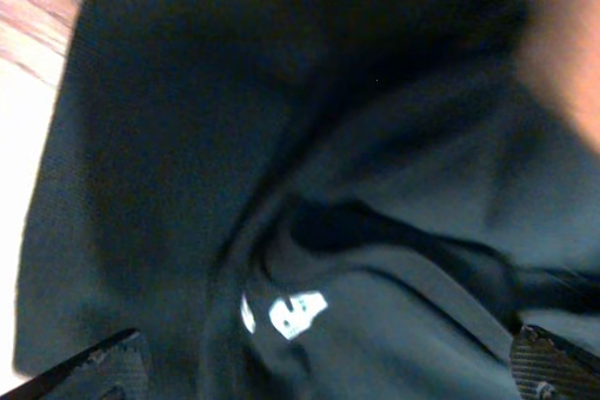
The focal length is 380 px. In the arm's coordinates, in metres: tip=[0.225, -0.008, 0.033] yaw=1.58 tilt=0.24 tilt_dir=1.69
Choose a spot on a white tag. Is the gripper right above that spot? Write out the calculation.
White tag: pixel (287, 317)
Where the gripper would land: (298, 255)
Gap right in the picture ≈ -0.005 m
Gap up in the picture ≈ -0.027 m
Picture right, in the arm's axes = (cos(yaw), sin(yaw)) = (cos(1.58), sin(1.58)) = (-0.009, 1.000)
Picture up, in the arm's axes = (-sin(yaw), cos(yaw)) = (-1.000, -0.009)
Move = gap right × picture right + gap up × picture up = -0.005 × (-0.009, 1.000) + (-0.027) × (-1.000, -0.009) = (0.027, -0.005) m
New position = tip + move = (0.225, -0.008) + (0.027, -0.005) = (0.252, -0.013) m
Length of the move = √(0.027² + (-0.005)²) = 0.027 m
Lined up (within 0.02 m)? 0.027 ≥ 0.02, so no
